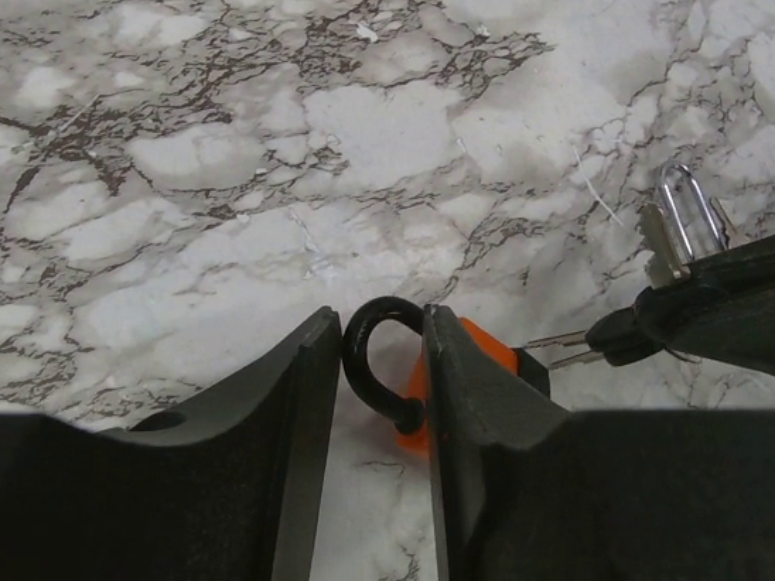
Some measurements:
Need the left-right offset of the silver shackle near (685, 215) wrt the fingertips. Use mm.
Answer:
Right 138 millimeters.
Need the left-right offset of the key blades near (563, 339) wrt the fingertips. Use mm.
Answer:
Right 67 millimeters.
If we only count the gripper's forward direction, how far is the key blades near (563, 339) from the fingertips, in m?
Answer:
0.027 meters.
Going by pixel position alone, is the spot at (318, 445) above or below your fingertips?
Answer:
Below.
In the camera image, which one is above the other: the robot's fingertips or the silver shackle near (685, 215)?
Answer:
The silver shackle near (685, 215).
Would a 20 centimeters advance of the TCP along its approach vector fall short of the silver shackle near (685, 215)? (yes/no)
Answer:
No.
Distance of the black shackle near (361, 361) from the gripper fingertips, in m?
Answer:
0.014 meters.
